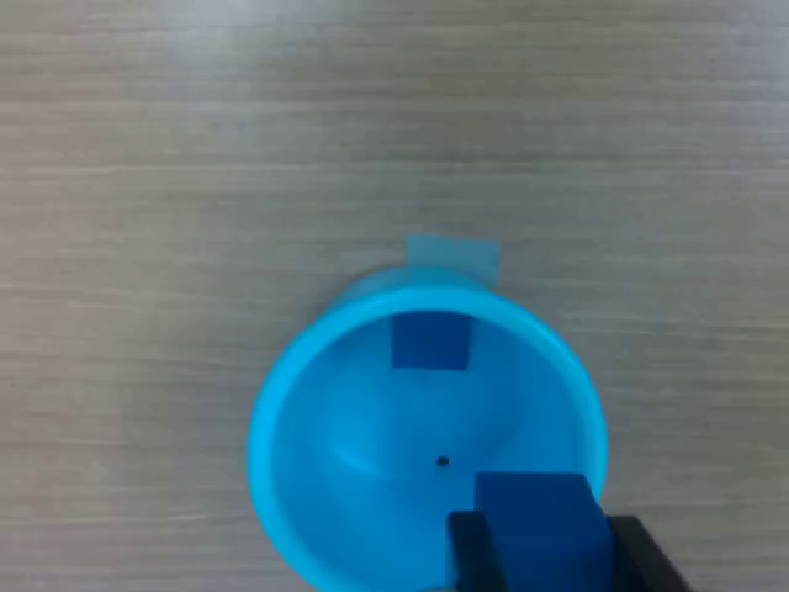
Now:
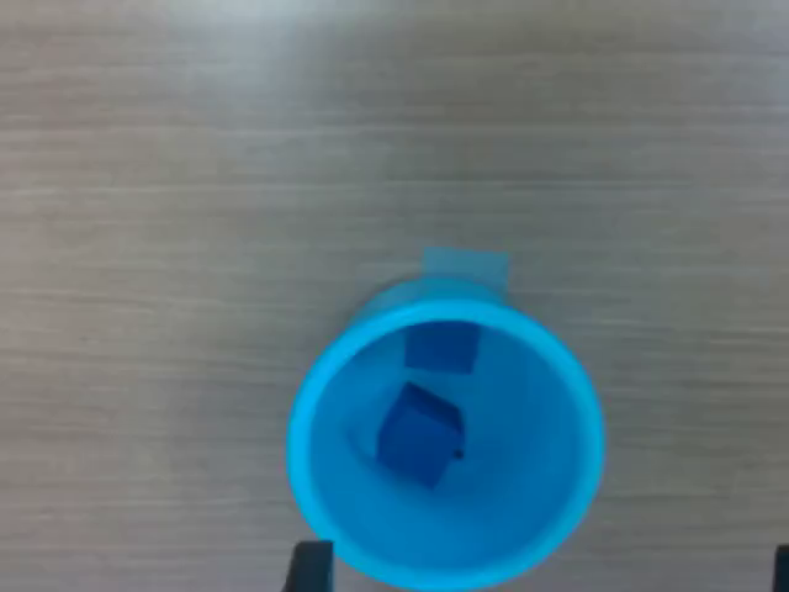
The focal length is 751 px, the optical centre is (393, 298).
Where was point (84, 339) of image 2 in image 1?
[30, 338]
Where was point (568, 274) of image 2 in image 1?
[562, 263]
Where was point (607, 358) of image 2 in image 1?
[604, 355]
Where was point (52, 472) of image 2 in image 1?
out of view
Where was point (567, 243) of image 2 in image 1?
[561, 229]
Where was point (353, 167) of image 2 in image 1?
[326, 145]
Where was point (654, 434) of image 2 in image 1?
[656, 438]
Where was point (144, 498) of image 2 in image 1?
[98, 514]
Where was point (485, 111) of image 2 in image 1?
[470, 83]
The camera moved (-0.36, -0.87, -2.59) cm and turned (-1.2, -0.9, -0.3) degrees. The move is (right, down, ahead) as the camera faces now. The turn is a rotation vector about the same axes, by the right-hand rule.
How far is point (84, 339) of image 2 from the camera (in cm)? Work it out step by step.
In image 1: (30, 338)
Lens distortion: small
With the camera's turn undone = (30, 338) rotated by (1.2, 0.9, 0.3) degrees = (45, 320)
Parallax in x = 45 - 84 = -39 px
Pixels from centre = 45 - 393 = -348 px
Depth = (focal length * move right - pixels from centre * move ahead) / parallax = (751 * (-0.36) - (-348) * (-2.59)) / (-39) = (-270.36 - 901.32) / (-39) = -1171.68 / (-39) = 30.0 cm
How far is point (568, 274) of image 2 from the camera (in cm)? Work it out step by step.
In image 1: (562, 263)
Lens distortion: small
With the camera's turn undone = (562, 263) rotated by (1.2, 0.9, 0.3) degrees = (575, 248)
Parallax in y = 248 - 274 = -26 px
Pixels from centre = 248 - 298 = -50 px
Depth = (focal length * move down - pixels from centre * move ahead) / parallax = (751 * (-0.87) - (-50) * (-2.59)) / (-26) = (-653.37 - 129.5) / (-26) = -782.87 / (-26) = 30.1 cm
